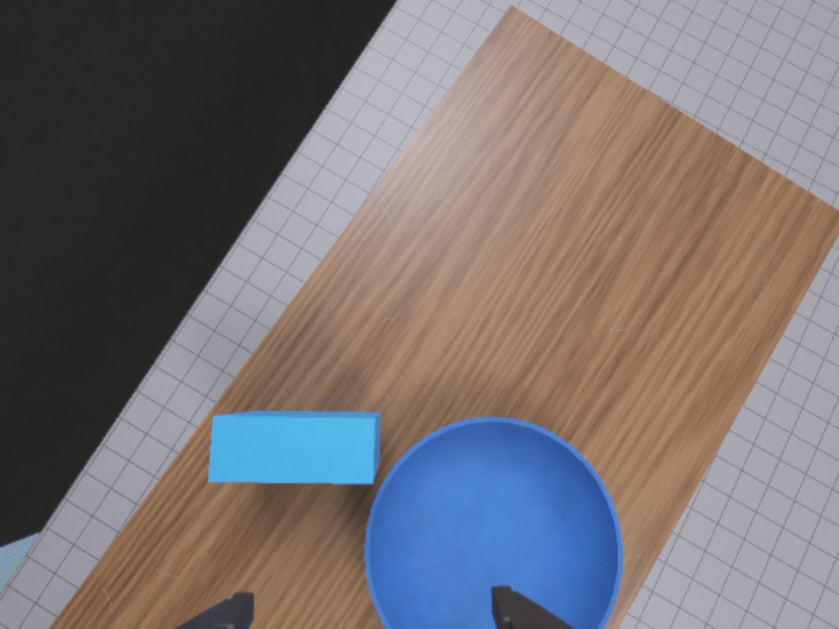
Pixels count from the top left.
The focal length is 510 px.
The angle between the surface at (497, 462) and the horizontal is 25 deg.
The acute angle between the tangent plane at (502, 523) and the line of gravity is 90 deg.
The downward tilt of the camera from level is 81 deg.
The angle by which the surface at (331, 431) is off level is 0 deg.
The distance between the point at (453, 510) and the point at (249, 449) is 15.1 cm.
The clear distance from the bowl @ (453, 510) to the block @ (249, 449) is 0.7 cm.
